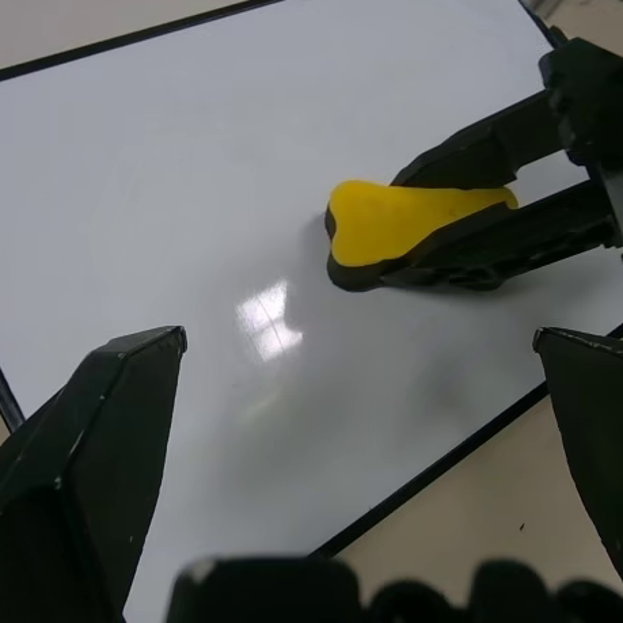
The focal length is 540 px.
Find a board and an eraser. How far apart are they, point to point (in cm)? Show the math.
Board: at (155, 175), depth ≈ 17.6 cm
Eraser: at (416, 221), depth ≈ 17.2 cm
Difference in the image plane ≈ 8.7 cm
Depth difference = 17.6 - 17.2 = 0.4 cm
Total distance = sqrt(difference in the image plane^2 + depth difference^2) = sqrt(8.7^2 + 0.4^2) = 8.7 cm
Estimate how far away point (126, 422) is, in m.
0.073
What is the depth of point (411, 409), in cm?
17.2
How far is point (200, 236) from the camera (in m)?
0.174
